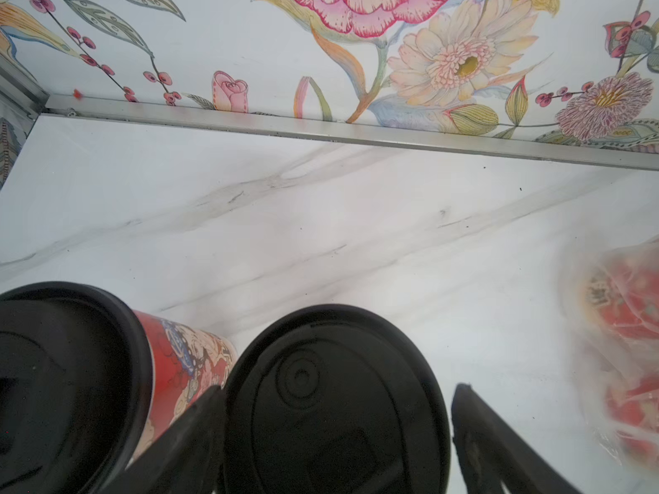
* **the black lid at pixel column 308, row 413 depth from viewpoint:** 0.09 m
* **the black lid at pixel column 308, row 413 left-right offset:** 0.01 m to the left
